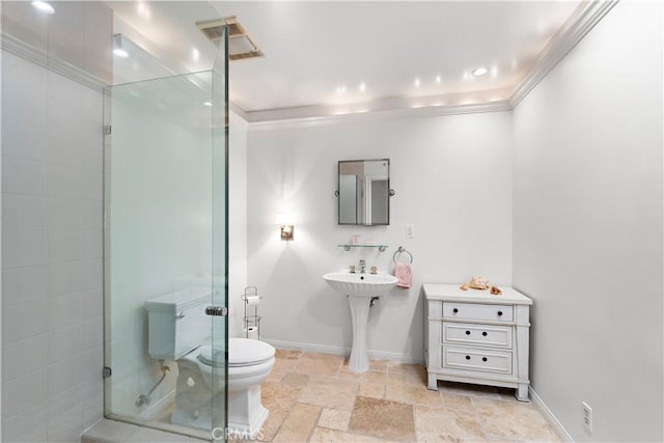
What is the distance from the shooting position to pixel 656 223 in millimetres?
1168

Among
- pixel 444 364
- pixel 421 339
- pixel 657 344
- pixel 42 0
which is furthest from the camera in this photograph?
pixel 421 339

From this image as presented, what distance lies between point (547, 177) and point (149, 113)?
2528 millimetres

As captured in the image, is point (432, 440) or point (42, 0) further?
point (432, 440)

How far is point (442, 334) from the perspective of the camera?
7.64 ft

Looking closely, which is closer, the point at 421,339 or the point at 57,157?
the point at 57,157

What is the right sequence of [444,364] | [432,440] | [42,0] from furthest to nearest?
[444,364], [432,440], [42,0]

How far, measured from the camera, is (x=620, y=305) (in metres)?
1.34

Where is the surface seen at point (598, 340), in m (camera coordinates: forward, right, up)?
(1.49, 1.31, -0.59)

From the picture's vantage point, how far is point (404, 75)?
7.98 ft

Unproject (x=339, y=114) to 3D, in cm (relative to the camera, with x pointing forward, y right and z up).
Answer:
(295, 8, 104)

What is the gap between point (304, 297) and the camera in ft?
10.1

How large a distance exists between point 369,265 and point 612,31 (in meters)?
2.19

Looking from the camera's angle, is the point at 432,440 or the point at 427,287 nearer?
the point at 432,440

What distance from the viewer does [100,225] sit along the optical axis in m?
1.71

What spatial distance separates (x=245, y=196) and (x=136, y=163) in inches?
56.7

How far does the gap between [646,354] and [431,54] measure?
202cm

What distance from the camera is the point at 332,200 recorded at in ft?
9.87

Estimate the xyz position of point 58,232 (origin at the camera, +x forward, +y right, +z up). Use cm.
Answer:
(150, -135, -6)

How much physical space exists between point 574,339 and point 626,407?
441mm

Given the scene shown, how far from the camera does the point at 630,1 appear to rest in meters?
1.30

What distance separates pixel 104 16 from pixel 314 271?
240 centimetres

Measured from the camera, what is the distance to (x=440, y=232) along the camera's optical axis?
277 centimetres
